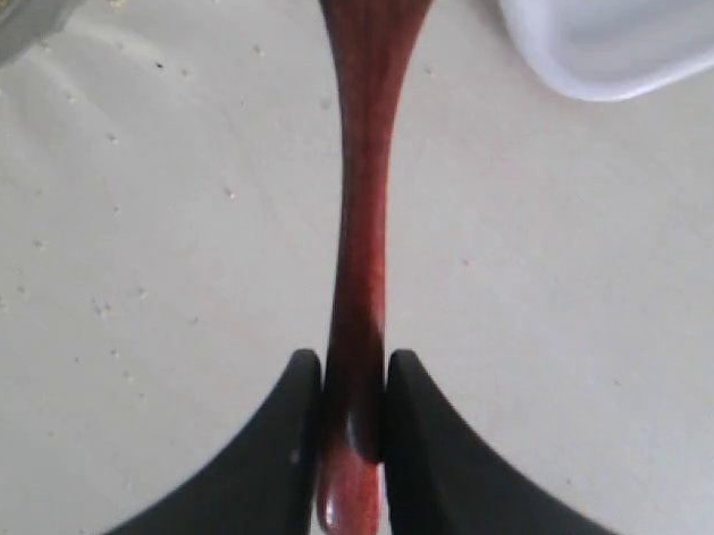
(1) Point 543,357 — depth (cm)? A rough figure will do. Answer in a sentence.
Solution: It's about 21 cm away.
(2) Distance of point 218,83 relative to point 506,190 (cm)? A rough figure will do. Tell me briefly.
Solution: Around 10 cm.
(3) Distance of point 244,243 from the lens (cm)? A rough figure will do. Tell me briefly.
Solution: About 20 cm from the camera.
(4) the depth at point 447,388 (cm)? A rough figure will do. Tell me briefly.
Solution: 21 cm or so.
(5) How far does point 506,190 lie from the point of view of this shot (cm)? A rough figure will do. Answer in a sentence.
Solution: It's about 19 cm away.
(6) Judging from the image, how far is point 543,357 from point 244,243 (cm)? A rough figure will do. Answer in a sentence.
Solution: That's roughly 12 cm.
